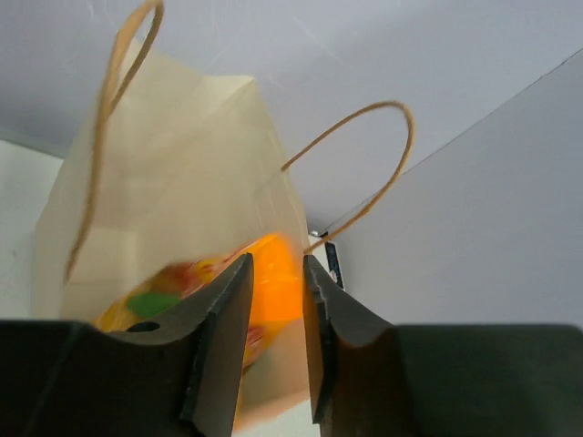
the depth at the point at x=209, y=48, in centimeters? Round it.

44

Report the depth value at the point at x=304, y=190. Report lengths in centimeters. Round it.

71

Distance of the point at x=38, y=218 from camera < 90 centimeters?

yes

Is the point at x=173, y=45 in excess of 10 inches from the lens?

yes

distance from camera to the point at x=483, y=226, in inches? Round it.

22

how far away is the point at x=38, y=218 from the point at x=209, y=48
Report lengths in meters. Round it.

0.30

